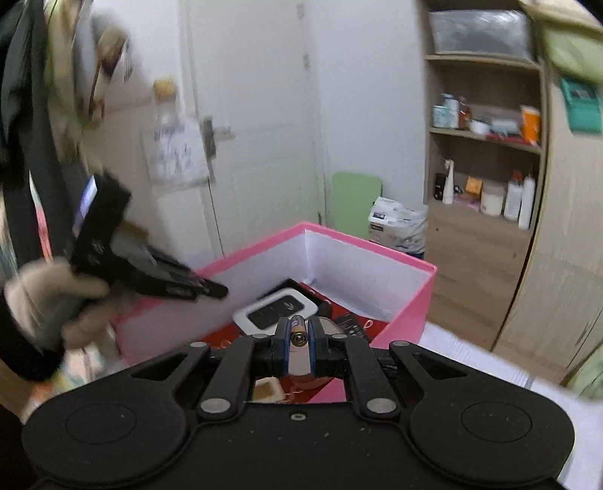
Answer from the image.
**Question:** How far off is the spot at pixel (263,108) from whoever took this picture? [cm] Round it. Don't use digits.
**Answer:** One hundred forty centimetres.

**Question:** From where this photo was taken, how far away is the spot at pixel (414,109)? [cm] Round it. Don't use digits.
**Answer:** One hundred twenty-one centimetres.

**Question:** I need to know: is the spot at pixel (418,167) over 200 centimetres from the camera?
**Answer:** Nope.

**Question:** Depth to the spot at pixel (534,224), please. [cm] Round it. Don't use digits.
**Answer:** Seventy-four centimetres.

